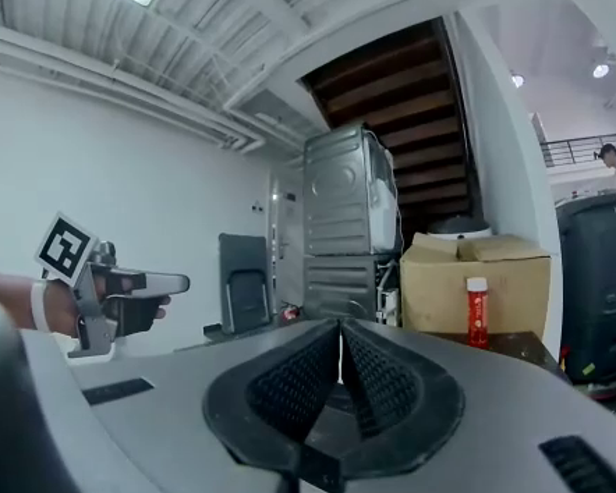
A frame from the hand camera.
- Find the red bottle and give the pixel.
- (475, 312)
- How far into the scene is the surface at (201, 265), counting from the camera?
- Somewhere near 225 centimeters.
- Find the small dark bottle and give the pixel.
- This photo doesn't show any small dark bottle.
